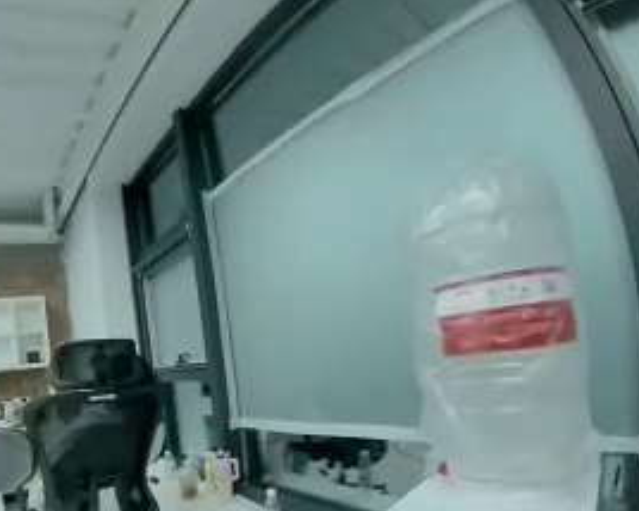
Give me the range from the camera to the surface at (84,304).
8.1ft

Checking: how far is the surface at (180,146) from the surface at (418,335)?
6.0ft

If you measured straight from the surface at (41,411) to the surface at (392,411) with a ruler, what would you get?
3.9ft

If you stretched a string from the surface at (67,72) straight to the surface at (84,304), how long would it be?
5.7ft

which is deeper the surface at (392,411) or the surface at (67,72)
the surface at (67,72)

